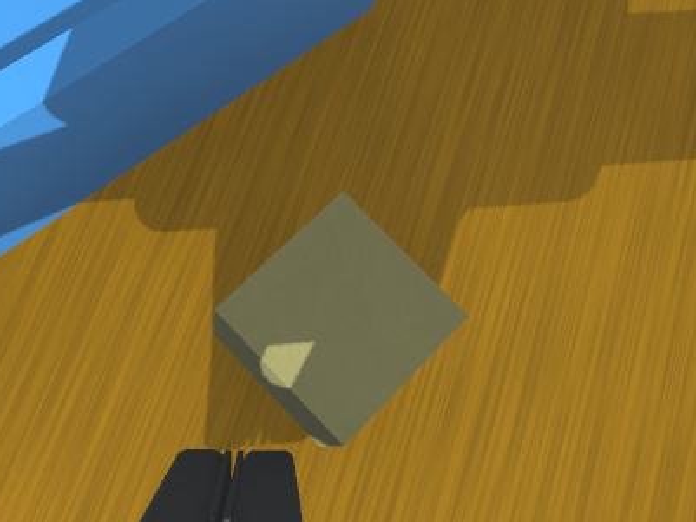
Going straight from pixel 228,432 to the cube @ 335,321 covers 3.1 centimetres.
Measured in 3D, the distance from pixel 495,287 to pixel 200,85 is 6.0 centimetres.
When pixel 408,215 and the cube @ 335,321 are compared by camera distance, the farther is pixel 408,215.
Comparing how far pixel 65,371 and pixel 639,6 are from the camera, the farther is pixel 639,6.
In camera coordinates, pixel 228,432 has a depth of 12.7 centimetres.
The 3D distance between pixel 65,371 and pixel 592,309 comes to 8.8 centimetres.
